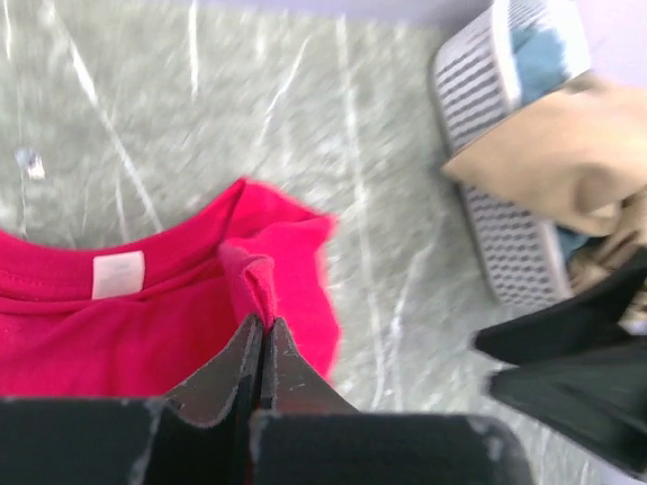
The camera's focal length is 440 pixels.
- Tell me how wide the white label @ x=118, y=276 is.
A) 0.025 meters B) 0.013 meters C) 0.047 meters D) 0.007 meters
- A
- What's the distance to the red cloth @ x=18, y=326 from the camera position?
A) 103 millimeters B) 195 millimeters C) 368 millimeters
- B
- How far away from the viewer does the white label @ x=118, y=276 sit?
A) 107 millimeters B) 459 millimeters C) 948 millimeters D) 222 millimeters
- D
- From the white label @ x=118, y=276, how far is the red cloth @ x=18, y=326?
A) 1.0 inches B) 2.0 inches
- B
